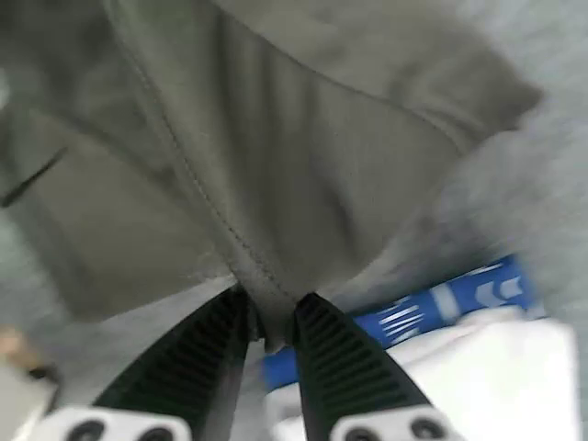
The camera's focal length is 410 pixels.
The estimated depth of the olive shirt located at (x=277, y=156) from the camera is 204 millimetres.
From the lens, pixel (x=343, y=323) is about 111 millimetres away.
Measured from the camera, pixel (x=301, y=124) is 204 millimetres away.
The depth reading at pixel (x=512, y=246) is 260 millimetres.
